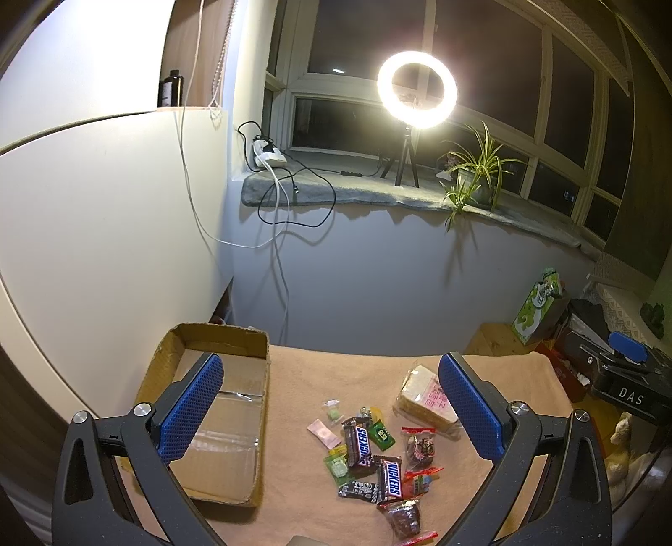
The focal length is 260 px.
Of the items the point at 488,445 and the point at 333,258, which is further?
the point at 333,258

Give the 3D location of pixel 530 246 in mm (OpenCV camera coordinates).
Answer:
(699, -117, 705)

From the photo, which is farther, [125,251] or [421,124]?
[421,124]

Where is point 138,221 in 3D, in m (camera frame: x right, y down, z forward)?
(-0.287, -0.087, 0.298)

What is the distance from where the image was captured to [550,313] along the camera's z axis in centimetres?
70.8

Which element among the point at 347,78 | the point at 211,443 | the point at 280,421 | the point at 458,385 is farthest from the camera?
the point at 347,78

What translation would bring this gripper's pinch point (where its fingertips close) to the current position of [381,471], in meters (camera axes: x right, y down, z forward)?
(0.062, 0.205, 0.122)

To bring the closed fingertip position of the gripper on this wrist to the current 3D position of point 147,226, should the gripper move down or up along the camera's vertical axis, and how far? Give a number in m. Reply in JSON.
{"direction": "up", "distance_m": 0.118}

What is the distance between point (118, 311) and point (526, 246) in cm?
108.4

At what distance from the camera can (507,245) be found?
0.71 meters

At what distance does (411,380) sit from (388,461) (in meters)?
0.13

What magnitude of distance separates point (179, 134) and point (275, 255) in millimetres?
462

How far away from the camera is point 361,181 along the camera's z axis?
718 millimetres

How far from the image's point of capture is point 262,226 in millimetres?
706

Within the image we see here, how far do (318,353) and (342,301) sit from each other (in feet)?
1.38

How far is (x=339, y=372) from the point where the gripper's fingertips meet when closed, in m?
0.29

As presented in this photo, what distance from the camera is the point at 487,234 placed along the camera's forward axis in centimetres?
69.7

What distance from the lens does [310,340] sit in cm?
94.3

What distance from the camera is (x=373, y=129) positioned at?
120.8 cm

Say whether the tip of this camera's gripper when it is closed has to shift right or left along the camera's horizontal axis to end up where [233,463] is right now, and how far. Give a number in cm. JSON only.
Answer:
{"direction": "left", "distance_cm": 12.2}

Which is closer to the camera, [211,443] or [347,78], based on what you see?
[211,443]

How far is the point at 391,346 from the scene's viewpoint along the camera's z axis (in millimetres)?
955

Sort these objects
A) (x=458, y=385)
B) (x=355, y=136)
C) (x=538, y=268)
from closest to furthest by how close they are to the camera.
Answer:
1. (x=458, y=385)
2. (x=538, y=268)
3. (x=355, y=136)

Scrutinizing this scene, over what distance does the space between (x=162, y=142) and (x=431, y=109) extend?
2.447ft

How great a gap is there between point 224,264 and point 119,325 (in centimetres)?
44.5

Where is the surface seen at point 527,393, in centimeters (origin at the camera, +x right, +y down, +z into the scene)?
(38.3, 22.2, 35.8)

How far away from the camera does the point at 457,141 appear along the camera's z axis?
3.894 ft
